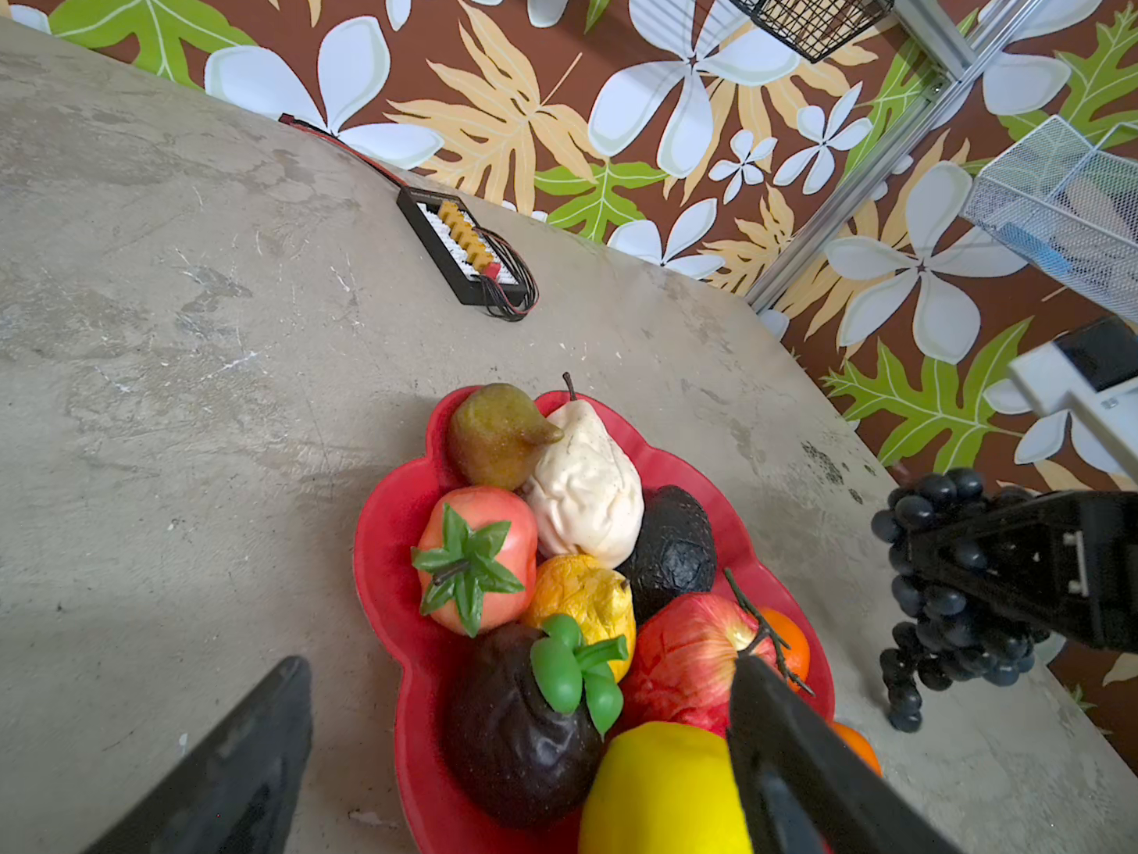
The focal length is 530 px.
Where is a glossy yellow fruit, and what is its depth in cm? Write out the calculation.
Location: (579, 590)
Edges: (536, 583), (632, 613)
Size in the image = √((632 − 536)² + (613 − 583)²) = 101 px
Physical size ≈ 4.3 cm
Distance from the camera = focal length × physical size ÷ size in the image = 530 × 4.3 ÷ 101 = 22.6 cm
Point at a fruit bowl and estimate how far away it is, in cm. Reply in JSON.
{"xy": [459, 837], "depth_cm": 16.2}
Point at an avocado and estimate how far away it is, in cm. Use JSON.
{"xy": [668, 567], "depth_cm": 28.0}
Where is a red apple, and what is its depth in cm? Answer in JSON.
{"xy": [678, 684], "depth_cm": 22.1}
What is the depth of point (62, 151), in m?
0.328
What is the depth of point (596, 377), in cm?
47.0
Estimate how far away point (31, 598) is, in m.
0.181
